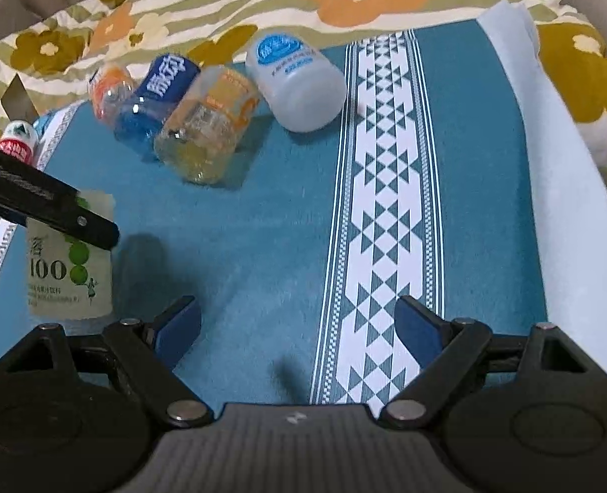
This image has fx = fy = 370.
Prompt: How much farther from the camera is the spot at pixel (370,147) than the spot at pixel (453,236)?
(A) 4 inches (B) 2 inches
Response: (B) 2 inches

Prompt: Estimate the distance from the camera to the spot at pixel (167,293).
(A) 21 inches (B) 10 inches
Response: (B) 10 inches

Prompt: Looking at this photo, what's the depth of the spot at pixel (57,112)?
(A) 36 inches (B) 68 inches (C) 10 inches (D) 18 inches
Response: (D) 18 inches

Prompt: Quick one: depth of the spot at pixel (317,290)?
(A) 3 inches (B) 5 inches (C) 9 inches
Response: (C) 9 inches

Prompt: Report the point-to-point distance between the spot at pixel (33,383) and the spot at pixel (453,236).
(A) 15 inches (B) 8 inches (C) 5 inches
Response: (B) 8 inches

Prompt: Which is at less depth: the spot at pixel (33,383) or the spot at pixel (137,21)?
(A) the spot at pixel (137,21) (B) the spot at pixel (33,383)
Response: (B) the spot at pixel (33,383)

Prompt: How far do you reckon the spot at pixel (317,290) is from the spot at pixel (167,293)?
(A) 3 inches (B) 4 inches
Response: (B) 4 inches

